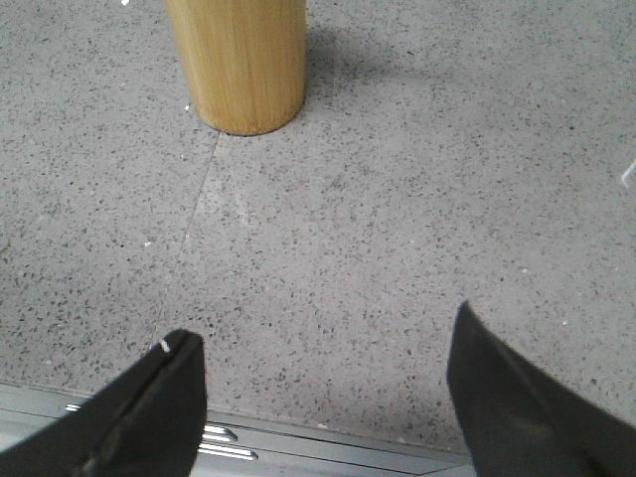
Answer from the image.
Pixel column 14, row 90 lies at roughly 35 cm from the camera.
Pixel column 597, row 190 appears at a camera distance of 31 cm.
Relative to the camera, pixel column 65, row 82 sits at a depth of 35 cm.
